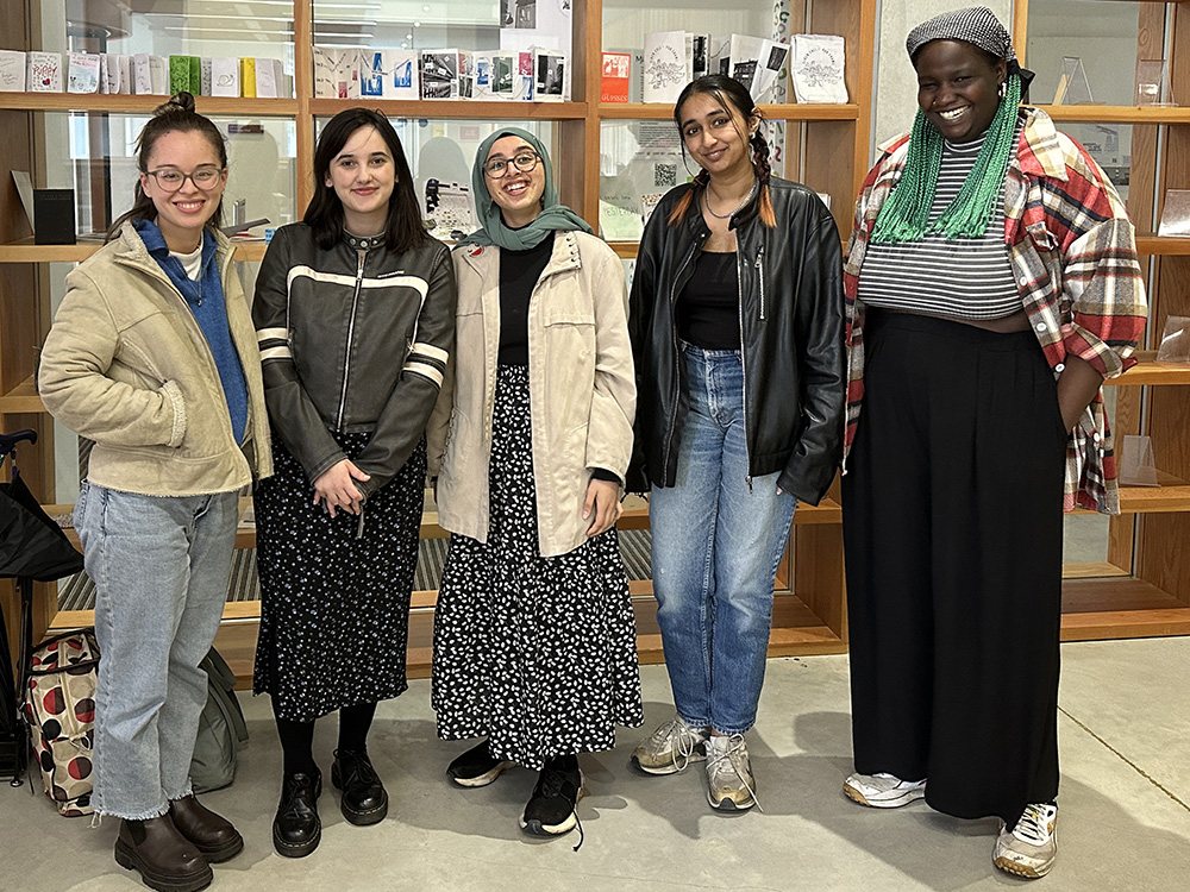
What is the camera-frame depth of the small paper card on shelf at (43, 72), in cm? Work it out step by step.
Opposite edges: (45, 51), (45, 92)
Physical size parallel to the image plane: about 11.9 cm
Apparent size = 92 - 51 = 41 px
Focal length: about 1250 px
Distance = focal length * physical size / apparent size = 1250 * 11.9 / 41 = 362.8 cm
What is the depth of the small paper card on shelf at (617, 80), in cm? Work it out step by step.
Opposite edges: (616, 52), (614, 102)
Physical size parallel to the image plane: about 15.7 cm
Apparent size = sqrt((616 - 614)^2 + (102 - 52)^2) = 50 px
Distance = focal length * physical size / apparent size = 1250 * 15.7 / 50 = 392.5 cm
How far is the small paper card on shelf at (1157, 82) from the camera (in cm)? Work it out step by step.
Opposite edges: (1155, 59), (1155, 105)
Physical size parallel to the image plane: about 16.4 cm
Apparent size = 105 - 59 = 46 px
Distance = focal length * physical size / apparent size = 1250 * 16.4 / 46 = 445.7 cm
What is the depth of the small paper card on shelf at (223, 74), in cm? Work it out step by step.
Opposite edges: (225, 57), (225, 97)
Physical size parallel to the image plane: about 11.9 cm
Apparent size = 97 - 57 = 40 px
Distance = focal length * physical size / apparent size = 1250 * 11.9 / 40 = 371.9 cm
